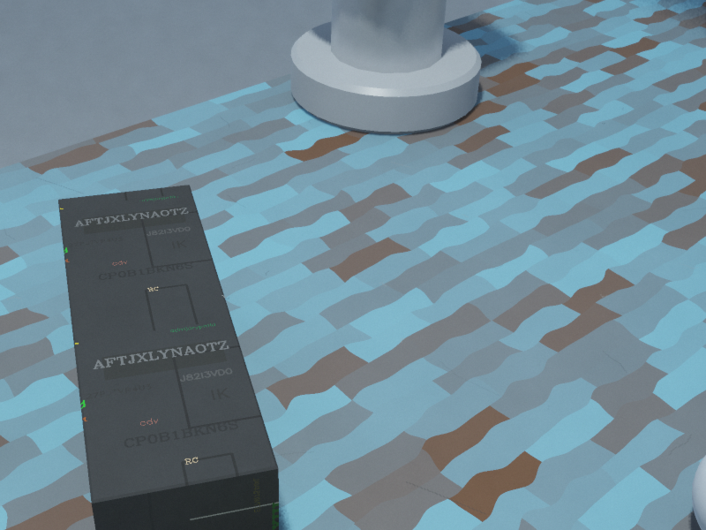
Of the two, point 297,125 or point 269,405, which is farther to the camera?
point 297,125

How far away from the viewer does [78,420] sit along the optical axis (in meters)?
0.479

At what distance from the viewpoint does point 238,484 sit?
0.363 metres

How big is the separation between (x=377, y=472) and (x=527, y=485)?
0.067m

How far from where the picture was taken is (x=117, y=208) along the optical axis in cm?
50.1

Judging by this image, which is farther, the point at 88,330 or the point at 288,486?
the point at 288,486

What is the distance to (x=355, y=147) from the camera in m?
0.707

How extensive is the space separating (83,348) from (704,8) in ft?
2.457

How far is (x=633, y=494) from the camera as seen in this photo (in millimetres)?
454

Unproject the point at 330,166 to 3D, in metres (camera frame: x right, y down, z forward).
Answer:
(-0.015, -0.066, 0.685)

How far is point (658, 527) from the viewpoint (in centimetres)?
43.9

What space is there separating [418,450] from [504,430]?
0.044m

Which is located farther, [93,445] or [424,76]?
[424,76]

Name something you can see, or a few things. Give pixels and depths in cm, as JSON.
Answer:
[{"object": "box", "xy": [161, 371], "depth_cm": 40.3}]

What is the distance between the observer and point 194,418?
1.255 ft

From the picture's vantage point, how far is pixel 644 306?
0.570 m

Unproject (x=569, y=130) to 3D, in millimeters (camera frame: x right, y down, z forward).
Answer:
(157, -98, 741)

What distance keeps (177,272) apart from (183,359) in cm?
6.1
